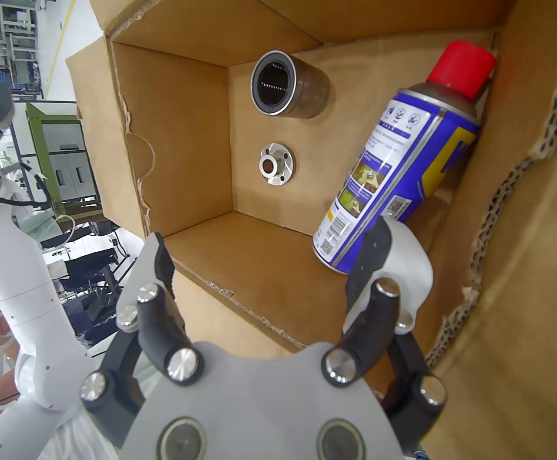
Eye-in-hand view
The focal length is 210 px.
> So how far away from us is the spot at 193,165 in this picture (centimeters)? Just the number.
26.8
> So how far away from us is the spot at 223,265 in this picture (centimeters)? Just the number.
22.9
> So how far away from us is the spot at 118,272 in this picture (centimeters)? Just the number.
293.8
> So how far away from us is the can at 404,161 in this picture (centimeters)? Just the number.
14.3
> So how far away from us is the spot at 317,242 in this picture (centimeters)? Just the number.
22.4
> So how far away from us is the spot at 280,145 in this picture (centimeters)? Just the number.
26.5
